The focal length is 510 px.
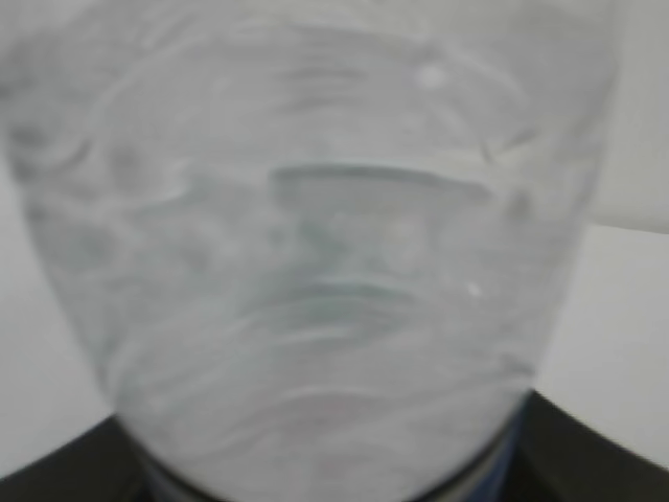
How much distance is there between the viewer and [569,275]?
13.29 inches

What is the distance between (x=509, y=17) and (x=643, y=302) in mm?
199

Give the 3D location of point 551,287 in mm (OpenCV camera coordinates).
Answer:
(136, 35, 328)

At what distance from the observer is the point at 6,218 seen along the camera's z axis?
42.4cm

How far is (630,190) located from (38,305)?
414mm

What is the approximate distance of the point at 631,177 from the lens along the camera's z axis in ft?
1.221

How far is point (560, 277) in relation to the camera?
33.6 centimetres

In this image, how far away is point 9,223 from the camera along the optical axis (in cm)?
41.6

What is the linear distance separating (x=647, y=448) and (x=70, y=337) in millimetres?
305

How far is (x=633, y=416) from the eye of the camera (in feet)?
0.802

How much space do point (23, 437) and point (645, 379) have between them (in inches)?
12.10

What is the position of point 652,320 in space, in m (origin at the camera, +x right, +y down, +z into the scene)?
(0.182, 0.052, 0.299)

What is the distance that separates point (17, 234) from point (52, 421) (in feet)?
0.676

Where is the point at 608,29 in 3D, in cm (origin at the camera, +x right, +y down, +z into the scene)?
(17.1, -12.7, 32.5)

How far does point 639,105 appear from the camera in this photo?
0.344 m

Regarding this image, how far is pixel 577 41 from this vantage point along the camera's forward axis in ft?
1.107

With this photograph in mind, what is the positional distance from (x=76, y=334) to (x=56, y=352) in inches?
0.62

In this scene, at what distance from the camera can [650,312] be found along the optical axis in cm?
30.5
